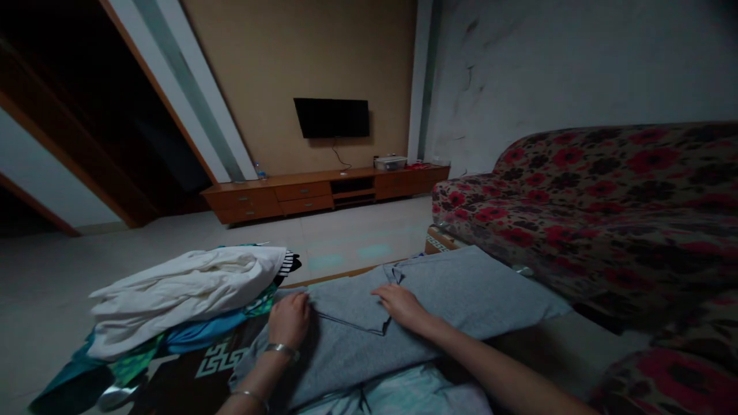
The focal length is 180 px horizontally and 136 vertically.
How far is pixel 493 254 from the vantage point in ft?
3.67

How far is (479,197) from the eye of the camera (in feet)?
4.02

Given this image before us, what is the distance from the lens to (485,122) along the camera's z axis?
1739 mm

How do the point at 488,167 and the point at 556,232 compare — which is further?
the point at 488,167

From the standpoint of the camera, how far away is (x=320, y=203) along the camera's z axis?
6.252 feet

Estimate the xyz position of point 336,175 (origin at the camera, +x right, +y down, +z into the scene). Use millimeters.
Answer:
(-396, -559, 1993)

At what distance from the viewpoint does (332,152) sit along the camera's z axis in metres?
2.05

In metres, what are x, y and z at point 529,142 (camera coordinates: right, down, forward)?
(1.091, -0.655, 1.238)

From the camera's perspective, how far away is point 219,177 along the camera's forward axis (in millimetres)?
1753

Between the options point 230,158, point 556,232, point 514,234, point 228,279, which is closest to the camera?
point 228,279

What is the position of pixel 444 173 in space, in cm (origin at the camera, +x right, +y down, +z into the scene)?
(96.3, -71.4, 239.5)

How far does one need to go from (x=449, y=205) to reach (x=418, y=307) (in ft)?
3.53

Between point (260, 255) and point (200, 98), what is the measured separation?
1.80 meters

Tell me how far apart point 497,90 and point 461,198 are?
4.506ft

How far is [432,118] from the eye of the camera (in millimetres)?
2167

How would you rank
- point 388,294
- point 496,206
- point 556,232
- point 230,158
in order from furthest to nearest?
point 230,158 → point 496,206 → point 556,232 → point 388,294

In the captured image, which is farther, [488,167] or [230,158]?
[488,167]

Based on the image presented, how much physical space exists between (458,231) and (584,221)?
1.944 feet

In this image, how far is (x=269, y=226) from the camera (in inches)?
74.68

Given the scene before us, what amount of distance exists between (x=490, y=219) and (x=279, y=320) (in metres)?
1.09

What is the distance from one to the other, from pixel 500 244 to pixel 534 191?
0.66 m

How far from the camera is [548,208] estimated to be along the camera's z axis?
3.393 feet
